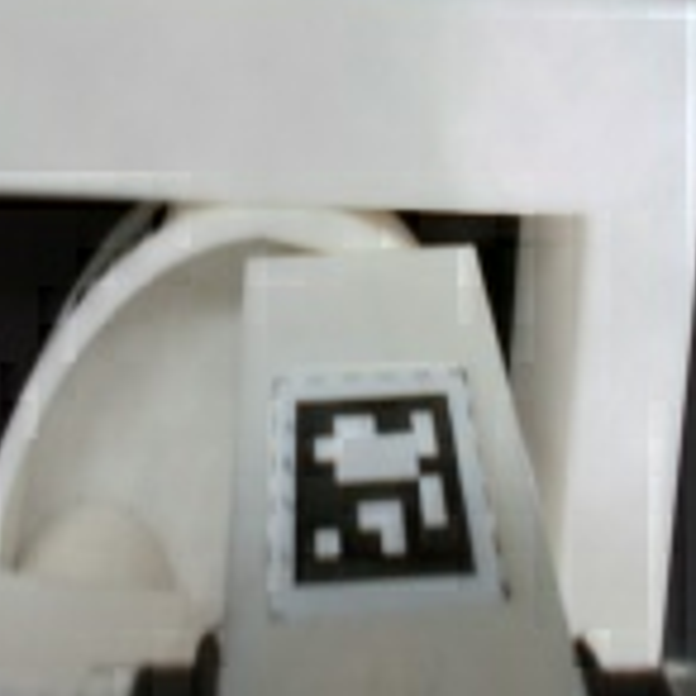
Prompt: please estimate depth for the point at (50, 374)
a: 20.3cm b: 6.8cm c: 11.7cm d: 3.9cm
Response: c: 11.7cm

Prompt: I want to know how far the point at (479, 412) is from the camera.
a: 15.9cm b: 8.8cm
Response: b: 8.8cm

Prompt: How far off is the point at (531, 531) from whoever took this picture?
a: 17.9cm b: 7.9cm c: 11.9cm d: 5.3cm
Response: b: 7.9cm

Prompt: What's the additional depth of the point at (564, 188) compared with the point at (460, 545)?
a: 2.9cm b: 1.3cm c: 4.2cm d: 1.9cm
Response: c: 4.2cm

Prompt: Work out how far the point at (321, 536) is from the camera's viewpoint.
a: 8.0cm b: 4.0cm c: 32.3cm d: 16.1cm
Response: a: 8.0cm

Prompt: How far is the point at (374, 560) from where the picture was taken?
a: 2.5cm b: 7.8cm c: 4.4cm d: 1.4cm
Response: b: 7.8cm

